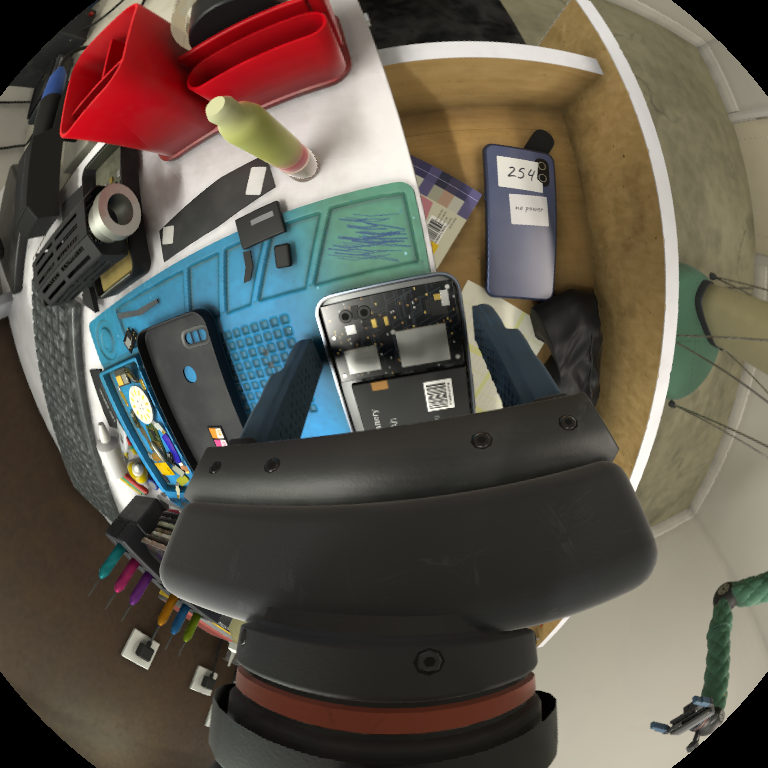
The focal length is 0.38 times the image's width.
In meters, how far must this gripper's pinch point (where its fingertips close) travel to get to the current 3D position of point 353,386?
0.035

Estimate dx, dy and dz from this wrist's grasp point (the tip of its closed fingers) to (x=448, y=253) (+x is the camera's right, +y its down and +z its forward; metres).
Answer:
(0.057, -0.099, 0.100)

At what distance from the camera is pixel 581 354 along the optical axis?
0.234 m

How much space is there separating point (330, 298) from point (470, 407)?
100 millimetres

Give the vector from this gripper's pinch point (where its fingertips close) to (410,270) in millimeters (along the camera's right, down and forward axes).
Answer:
(9, -32, -13)

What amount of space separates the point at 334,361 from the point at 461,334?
71 mm

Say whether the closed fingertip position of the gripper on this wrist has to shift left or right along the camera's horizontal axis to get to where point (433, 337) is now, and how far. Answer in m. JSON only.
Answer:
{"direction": "right", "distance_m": 0.021}

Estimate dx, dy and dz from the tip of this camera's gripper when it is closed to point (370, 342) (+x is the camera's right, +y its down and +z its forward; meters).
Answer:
(-0.012, 0.003, -0.001)

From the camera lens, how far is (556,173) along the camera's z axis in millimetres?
200

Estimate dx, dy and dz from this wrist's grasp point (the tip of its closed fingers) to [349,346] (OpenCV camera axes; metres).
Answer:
(-0.023, 0.005, 0.001)

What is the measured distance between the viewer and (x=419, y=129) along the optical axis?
19.8cm

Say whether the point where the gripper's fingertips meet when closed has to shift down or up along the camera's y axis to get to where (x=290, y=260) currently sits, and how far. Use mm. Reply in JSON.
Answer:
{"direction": "up", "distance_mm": 39}

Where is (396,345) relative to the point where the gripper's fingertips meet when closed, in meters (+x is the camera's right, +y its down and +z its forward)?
(0.002, 0.005, -0.001)

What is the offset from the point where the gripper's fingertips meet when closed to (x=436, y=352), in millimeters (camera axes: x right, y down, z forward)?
(23, 8, -3)

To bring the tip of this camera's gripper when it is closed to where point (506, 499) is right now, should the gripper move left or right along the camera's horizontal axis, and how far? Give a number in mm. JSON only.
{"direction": "right", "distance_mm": 17}

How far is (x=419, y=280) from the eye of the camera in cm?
13.7

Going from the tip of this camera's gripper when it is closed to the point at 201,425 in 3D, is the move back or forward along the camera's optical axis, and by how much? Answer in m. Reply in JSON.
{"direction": "forward", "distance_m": 0.041}

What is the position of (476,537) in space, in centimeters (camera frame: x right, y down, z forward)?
(1.5, 2.6, 4.2)

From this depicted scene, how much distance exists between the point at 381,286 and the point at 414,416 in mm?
75

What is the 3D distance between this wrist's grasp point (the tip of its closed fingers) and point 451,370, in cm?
3.6
